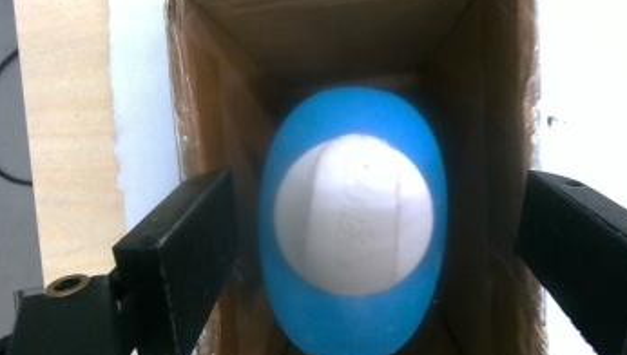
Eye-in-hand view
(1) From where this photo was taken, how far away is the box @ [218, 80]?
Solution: 0.136 metres
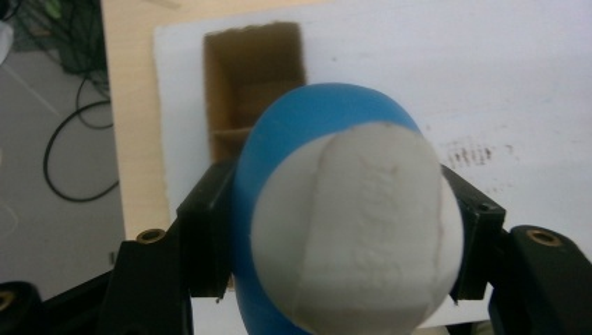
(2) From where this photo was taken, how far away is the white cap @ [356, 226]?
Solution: 0.058 metres
